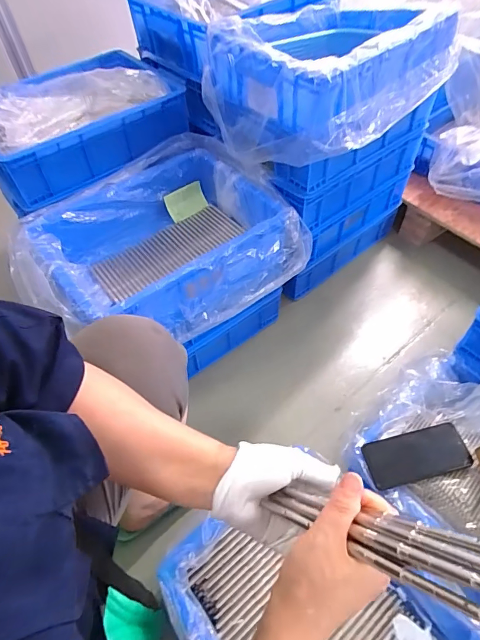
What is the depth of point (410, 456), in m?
0.672
